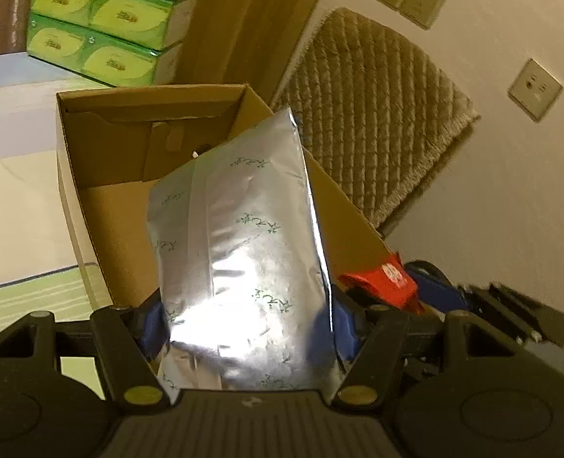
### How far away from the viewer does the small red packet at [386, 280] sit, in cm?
21.3 cm

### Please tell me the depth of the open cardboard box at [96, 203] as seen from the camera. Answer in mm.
357 mm

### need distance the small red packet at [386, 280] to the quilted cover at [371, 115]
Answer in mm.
581 mm

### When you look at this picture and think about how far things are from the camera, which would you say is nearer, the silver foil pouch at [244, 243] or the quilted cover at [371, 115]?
The silver foil pouch

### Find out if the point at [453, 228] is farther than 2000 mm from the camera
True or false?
False

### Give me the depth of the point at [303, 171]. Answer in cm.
14.9 cm

